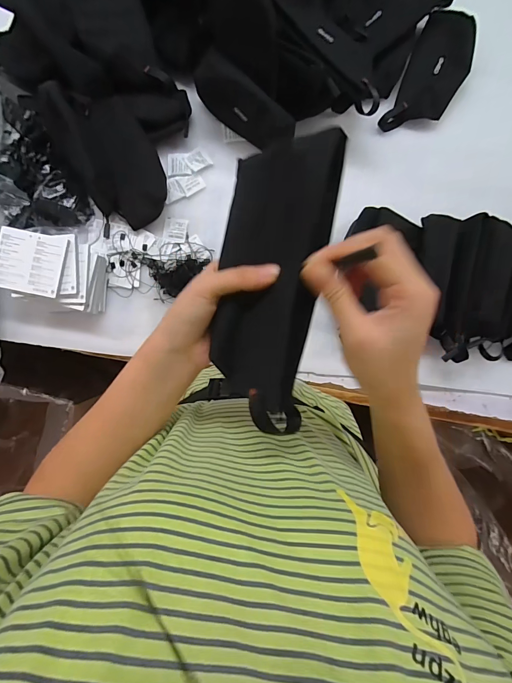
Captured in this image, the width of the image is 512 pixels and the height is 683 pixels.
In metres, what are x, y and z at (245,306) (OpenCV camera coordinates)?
(-0.008, -0.027, 0.254)

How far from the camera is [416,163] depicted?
565mm

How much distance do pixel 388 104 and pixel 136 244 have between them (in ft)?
1.613

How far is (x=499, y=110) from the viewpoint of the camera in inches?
21.57

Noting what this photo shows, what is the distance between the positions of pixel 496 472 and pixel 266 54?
120.6cm

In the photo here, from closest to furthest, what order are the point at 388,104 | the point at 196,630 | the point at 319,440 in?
the point at 196,630
the point at 319,440
the point at 388,104

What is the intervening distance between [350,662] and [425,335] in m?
0.183

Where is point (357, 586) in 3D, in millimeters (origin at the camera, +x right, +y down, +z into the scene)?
(58, 139, 197)

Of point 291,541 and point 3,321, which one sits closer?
point 291,541

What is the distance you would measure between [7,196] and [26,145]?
9.3 centimetres

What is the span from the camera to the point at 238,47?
45.4 cm

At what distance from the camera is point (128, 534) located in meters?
0.195

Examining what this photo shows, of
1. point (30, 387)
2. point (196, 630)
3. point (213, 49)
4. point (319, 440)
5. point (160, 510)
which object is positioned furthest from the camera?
point (30, 387)

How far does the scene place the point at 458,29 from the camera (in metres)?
0.532

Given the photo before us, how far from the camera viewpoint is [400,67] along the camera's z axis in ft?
1.806

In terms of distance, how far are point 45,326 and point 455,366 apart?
27.11 inches

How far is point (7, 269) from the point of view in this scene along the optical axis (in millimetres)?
504

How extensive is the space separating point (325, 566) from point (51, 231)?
23.83 inches

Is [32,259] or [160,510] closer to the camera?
[160,510]

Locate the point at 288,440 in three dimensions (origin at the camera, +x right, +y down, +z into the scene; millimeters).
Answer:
(29, 88, 308)

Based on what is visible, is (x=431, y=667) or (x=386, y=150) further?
(x=386, y=150)

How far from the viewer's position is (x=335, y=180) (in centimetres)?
21.9

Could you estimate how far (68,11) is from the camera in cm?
46.3
